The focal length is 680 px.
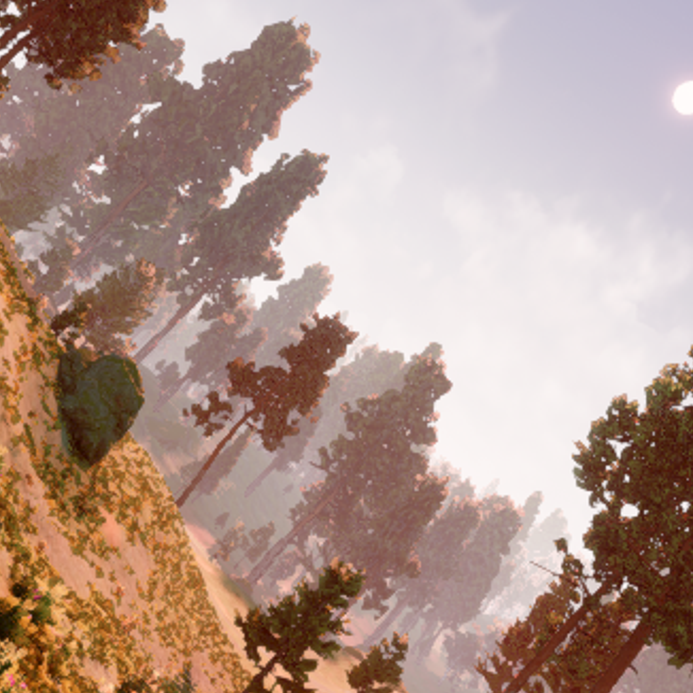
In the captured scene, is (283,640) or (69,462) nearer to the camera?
(69,462)

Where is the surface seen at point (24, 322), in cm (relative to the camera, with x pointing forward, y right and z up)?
(2300, -1021, 65)

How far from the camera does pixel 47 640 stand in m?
8.79

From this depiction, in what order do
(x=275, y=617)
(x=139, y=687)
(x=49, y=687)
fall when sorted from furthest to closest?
(x=275, y=617) > (x=139, y=687) > (x=49, y=687)

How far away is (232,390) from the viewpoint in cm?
6539

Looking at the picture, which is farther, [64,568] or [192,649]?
[192,649]

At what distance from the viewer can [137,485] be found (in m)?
30.9

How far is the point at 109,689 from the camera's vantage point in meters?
8.60

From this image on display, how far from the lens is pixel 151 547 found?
29.9 metres

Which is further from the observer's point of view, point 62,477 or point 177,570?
point 177,570

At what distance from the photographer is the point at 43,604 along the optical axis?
8.70 metres

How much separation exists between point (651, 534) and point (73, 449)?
30177 mm

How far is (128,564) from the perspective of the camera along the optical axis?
26.1 metres

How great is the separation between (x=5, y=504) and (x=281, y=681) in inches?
956

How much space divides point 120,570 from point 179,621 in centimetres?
641

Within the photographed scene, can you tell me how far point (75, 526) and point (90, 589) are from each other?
2.66 m

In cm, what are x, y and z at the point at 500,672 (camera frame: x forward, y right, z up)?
(5908, 1417, -2992)

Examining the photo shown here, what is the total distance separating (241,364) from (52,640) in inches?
2070

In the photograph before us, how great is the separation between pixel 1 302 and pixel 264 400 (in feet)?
142

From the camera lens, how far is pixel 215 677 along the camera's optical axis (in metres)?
31.5

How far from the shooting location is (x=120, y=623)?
23.3 meters

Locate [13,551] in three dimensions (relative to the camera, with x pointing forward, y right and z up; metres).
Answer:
(9.11, -4.28, -2.72)

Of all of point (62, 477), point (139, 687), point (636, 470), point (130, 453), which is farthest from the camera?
point (636, 470)
